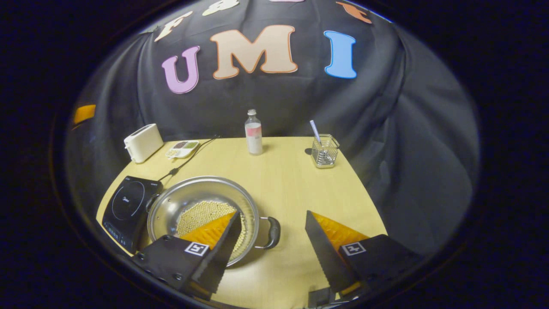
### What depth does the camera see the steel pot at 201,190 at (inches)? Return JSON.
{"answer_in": 12.3}

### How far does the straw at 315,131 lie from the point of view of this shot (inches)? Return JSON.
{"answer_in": 18.7}

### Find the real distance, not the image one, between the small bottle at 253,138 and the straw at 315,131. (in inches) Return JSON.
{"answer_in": 9.1}

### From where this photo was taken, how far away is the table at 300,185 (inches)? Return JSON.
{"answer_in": 15.6}

